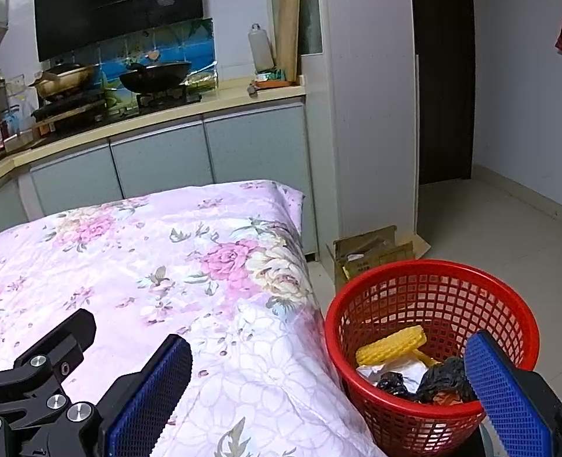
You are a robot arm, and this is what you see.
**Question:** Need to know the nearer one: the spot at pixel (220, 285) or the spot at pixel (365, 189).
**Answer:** spot at pixel (220, 285)

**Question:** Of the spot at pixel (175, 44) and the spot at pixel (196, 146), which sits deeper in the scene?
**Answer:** spot at pixel (175, 44)

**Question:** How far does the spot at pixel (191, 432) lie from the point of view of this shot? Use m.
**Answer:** 0.22

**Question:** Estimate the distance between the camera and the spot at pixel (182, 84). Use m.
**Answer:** 1.43

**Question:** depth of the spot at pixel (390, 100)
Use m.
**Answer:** 1.08

